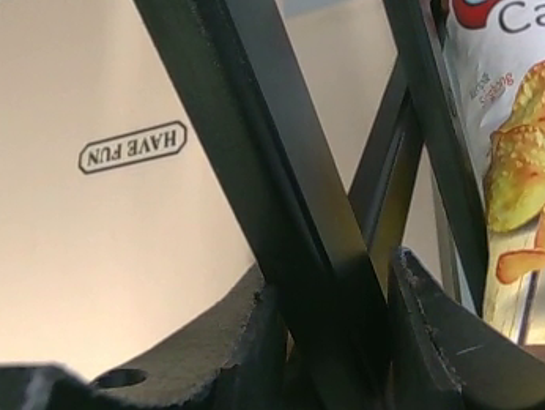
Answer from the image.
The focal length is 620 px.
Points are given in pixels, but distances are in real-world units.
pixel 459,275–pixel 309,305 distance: 235 millimetres
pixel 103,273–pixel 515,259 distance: 163 millimetres
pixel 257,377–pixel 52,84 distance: 178 millimetres
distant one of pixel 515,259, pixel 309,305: pixel 515,259
